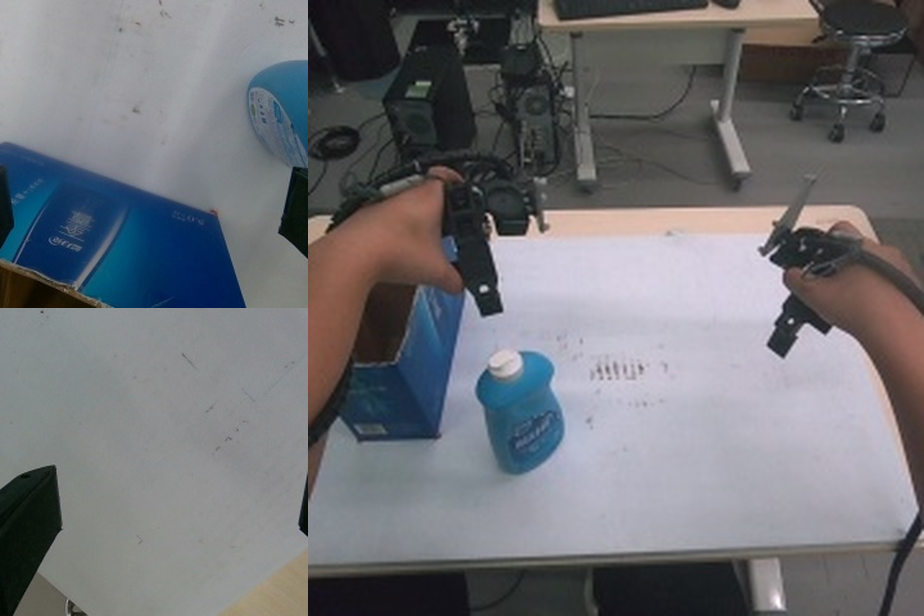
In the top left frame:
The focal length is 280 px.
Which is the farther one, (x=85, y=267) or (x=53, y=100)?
(x=53, y=100)

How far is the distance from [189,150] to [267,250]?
139 mm

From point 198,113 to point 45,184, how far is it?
15.7cm

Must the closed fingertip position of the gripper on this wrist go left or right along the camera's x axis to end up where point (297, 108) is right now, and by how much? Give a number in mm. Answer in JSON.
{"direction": "right", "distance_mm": 88}

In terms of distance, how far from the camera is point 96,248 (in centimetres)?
18.2

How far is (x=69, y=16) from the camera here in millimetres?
255

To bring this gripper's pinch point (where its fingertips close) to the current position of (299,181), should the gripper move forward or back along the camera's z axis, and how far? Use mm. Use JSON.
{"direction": "back", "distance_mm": 23}

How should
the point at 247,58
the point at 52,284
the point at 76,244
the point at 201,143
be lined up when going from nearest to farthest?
the point at 52,284 < the point at 76,244 < the point at 247,58 < the point at 201,143

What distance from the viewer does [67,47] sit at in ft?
0.862

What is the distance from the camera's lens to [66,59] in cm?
26.6

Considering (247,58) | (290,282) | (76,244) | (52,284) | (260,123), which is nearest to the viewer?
(52,284)

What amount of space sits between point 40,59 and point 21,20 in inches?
1.63

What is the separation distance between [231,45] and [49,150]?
8.17 inches

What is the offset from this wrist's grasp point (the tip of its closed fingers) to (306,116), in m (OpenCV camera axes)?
(0.086, -0.028, 0.047)

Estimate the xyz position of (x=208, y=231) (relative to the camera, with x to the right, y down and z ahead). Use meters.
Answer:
(0.049, 0.071, 0.262)

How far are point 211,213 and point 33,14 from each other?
0.881ft

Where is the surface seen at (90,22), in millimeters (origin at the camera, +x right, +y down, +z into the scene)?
(-60, -124, 257)

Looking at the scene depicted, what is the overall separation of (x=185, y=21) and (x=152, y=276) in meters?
0.213

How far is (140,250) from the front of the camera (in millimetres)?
197

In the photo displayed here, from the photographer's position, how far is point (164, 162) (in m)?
0.291

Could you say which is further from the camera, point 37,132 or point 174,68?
point 37,132

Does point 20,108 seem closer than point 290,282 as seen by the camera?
Yes

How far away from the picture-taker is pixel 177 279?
18.5 centimetres

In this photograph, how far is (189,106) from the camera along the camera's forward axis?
0.902 feet

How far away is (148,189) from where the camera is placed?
0.299m

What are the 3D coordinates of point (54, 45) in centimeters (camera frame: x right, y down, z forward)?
(-9.8, -10.7, 26.3)

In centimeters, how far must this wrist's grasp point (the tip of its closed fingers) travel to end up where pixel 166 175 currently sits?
18.2
